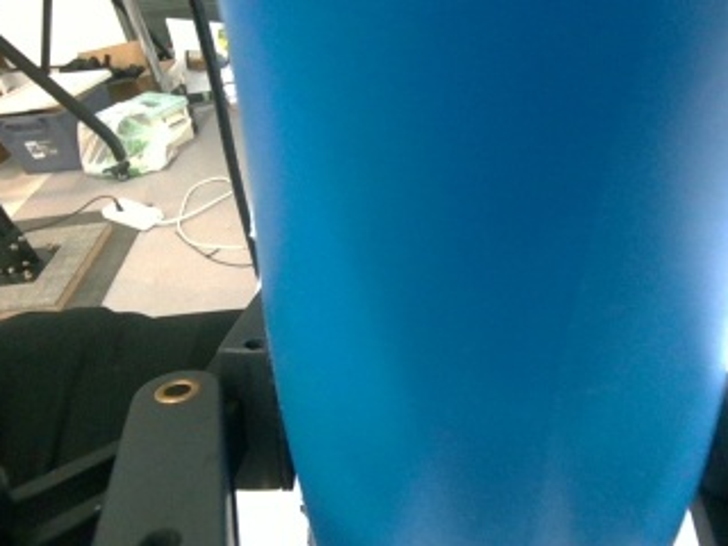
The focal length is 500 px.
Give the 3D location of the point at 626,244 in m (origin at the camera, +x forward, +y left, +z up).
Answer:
(0.040, -0.022, 0.002)

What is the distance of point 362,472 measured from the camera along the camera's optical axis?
59 millimetres

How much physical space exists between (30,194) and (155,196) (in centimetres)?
77.9

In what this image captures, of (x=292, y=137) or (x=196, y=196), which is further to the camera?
(x=196, y=196)

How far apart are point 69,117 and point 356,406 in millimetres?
3077

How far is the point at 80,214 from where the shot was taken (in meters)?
2.182

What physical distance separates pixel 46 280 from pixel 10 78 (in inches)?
89.36

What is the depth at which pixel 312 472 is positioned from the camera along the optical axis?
0.066m

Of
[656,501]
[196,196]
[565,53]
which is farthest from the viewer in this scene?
[196,196]

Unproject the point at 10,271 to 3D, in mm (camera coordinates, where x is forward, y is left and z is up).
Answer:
(1816, 1248, 4)

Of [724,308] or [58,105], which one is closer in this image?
[724,308]

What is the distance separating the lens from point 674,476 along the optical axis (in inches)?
2.33

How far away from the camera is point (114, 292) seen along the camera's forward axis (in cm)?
168.5

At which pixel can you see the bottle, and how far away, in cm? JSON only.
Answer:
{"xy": [503, 262], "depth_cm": 4.2}

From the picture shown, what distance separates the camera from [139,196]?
225.6 centimetres

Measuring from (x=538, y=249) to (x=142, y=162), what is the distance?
291.4 cm

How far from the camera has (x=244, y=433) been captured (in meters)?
0.080

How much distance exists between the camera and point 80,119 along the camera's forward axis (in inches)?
99.91
